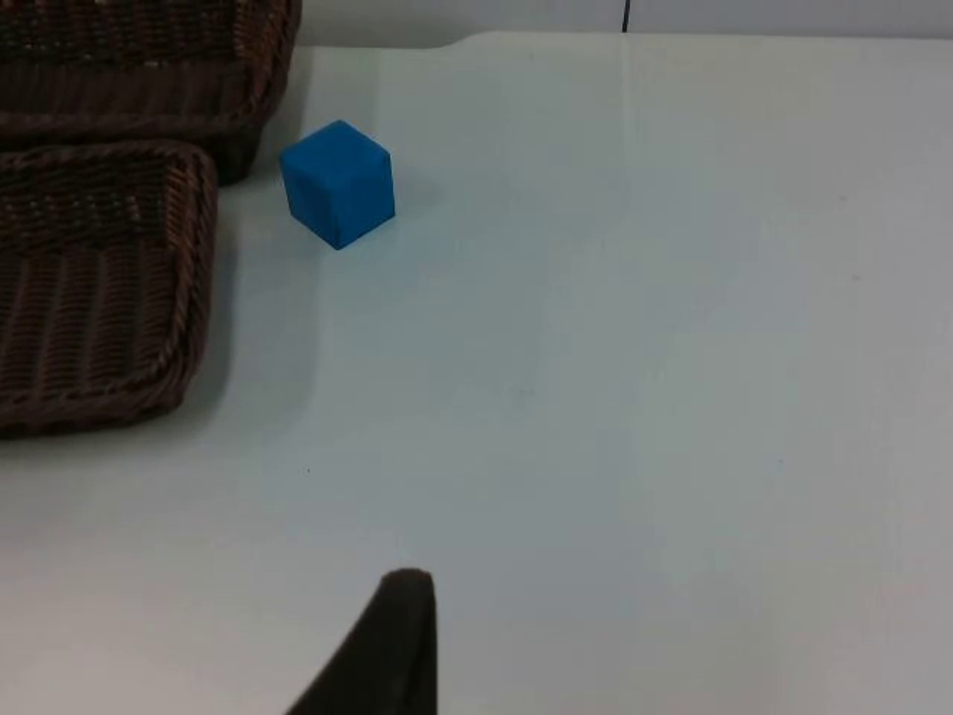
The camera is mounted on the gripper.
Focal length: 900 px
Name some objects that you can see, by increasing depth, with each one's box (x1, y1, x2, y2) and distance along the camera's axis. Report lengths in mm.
blue cube: [280, 121, 396, 250], 535 mm
brown wicker basket: [0, 142, 217, 436], 548 mm
brown wicker basket: [0, 0, 301, 183], 665 mm

